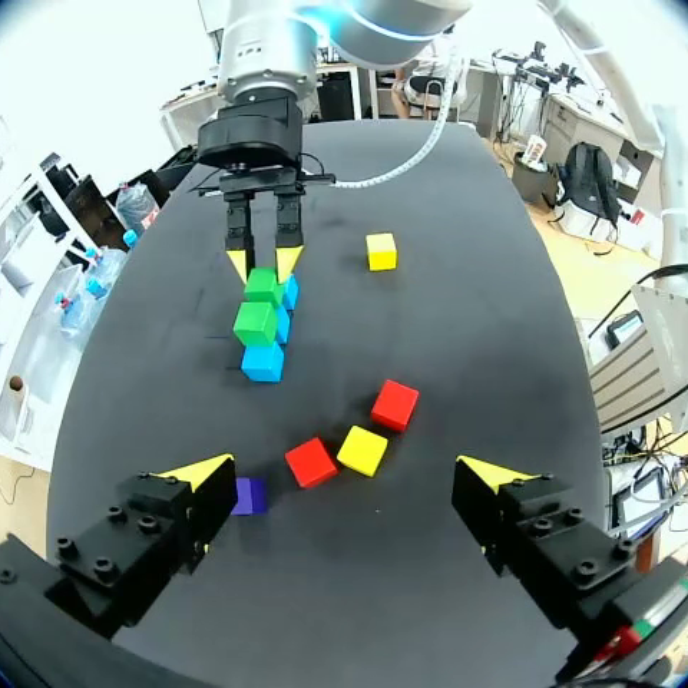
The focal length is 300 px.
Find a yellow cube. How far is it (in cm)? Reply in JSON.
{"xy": [363, 447], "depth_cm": 22.2}
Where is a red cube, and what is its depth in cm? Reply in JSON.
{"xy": [394, 404], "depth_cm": 23.6}
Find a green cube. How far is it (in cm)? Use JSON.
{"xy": [258, 321], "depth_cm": 25.2}
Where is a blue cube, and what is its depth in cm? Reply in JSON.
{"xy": [264, 361], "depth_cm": 26.5}
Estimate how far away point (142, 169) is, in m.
1.789
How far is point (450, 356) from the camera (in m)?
0.283
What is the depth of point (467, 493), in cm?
9.1
